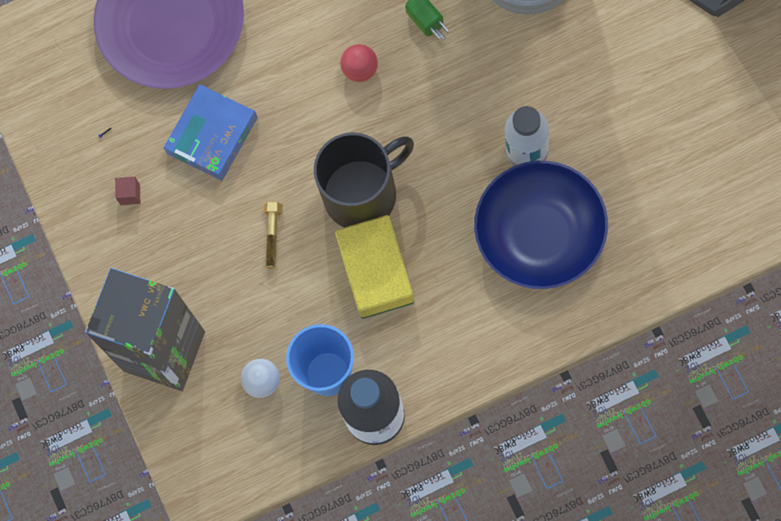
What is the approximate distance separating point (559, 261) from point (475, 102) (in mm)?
212

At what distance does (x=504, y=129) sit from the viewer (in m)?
2.28

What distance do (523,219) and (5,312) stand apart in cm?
120.5

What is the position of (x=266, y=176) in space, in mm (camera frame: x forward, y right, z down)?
(2291, -141, -96)

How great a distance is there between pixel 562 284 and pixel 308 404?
309 millimetres

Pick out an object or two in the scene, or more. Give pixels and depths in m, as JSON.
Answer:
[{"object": "charger", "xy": [425, 17], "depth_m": 2.291}, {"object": "mug", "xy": [358, 177], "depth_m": 2.278}]

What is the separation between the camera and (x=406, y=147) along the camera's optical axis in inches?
87.99

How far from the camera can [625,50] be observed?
7.541 ft

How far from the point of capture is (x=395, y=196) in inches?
89.21

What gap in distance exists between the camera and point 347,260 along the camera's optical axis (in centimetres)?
221.7

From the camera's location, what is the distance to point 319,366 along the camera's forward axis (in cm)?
222.4

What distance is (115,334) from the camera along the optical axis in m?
2.05

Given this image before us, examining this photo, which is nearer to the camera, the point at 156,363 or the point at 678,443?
the point at 156,363

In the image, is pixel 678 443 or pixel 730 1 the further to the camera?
pixel 678 443

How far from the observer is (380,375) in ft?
6.95

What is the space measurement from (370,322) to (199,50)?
1.257 feet

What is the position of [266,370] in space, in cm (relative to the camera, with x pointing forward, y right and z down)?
(219.0, -13.5, 12.0)

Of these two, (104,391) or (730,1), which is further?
(104,391)
